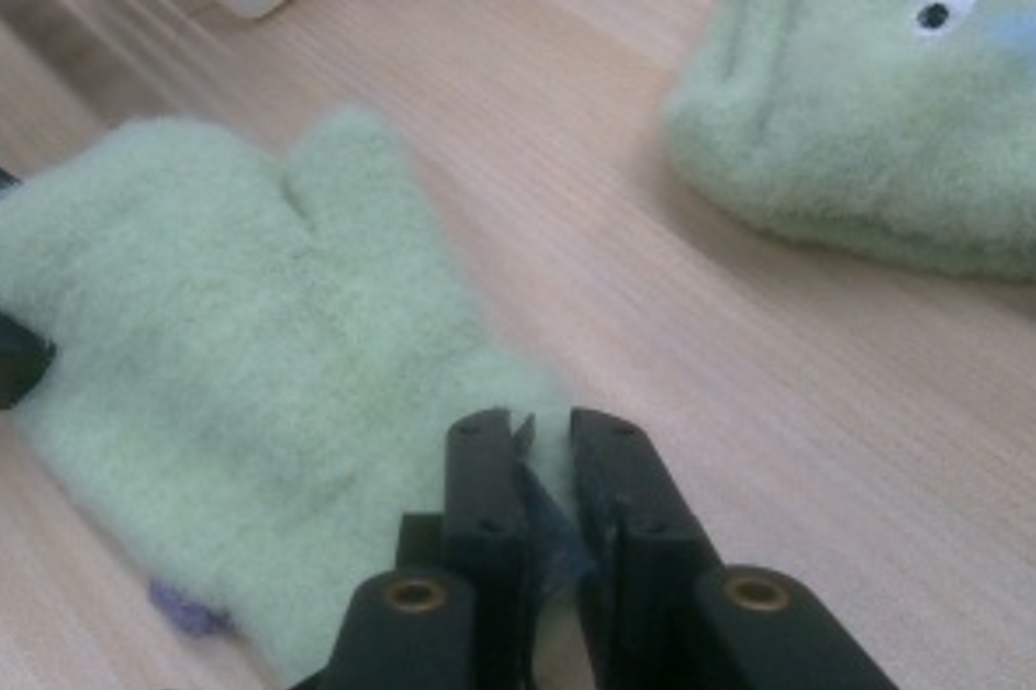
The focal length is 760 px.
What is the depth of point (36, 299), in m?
0.106
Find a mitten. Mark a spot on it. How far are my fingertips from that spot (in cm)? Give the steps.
Where the fingertips would meet: at (527, 478), depth ≈ 11.2 cm
Mitten: at (253, 352), depth ≈ 10.1 cm
Forward = object depth - fingertip depth = 10.1 - 11.2 = -1.1 cm
Right of the fingertips ≈ -3.7 cm
Down from the fingertips ≈ -1.8 cm
Total distance = √(forward² + right² + down²) = √((-1.1)² + (-3.7)² + (-1.8)²) = 4.3 cm
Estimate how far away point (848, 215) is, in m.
0.125
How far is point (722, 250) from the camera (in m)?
0.139
